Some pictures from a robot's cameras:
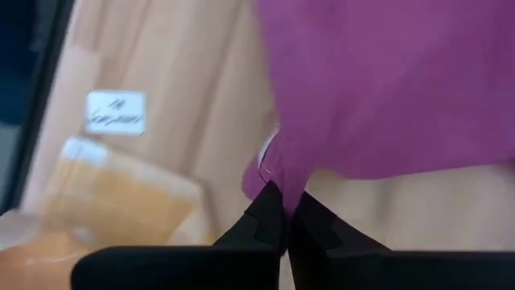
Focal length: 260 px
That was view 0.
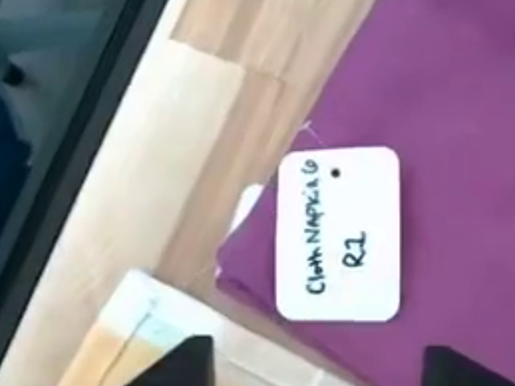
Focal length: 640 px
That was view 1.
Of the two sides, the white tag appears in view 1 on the right.
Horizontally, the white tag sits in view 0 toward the left.
